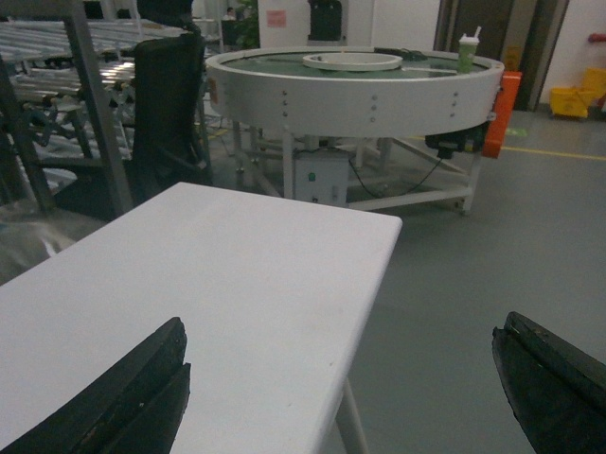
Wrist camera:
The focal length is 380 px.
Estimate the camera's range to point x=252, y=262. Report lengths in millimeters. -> The camera is 583mm from point x=252, y=262.
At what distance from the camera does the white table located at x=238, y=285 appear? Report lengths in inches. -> Depth: 21.0in.
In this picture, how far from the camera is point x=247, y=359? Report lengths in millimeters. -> 414mm or so.
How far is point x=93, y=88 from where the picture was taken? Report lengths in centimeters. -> Looks like 95.9cm.
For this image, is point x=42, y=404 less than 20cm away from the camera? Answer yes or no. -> No
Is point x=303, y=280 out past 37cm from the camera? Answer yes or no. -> Yes
